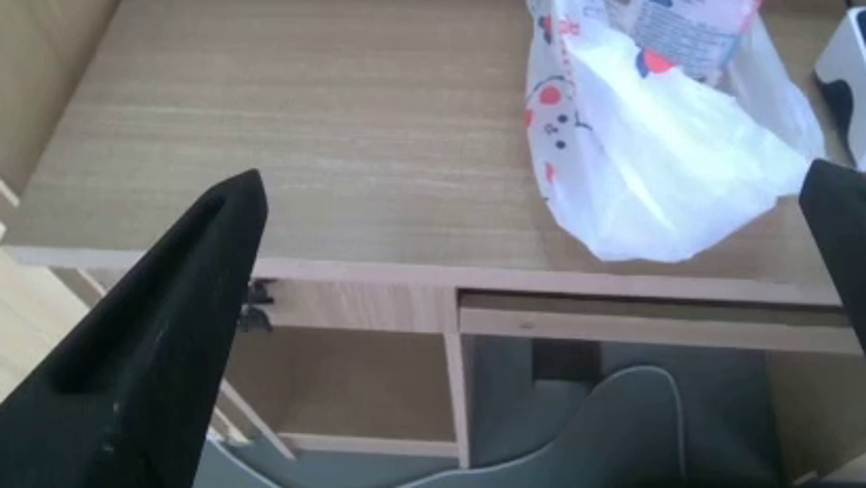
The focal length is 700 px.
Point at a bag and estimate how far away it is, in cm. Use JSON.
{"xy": [673, 131], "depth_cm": 37.1}
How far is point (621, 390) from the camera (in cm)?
109.7
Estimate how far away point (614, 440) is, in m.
1.054
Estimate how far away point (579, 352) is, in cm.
113.1
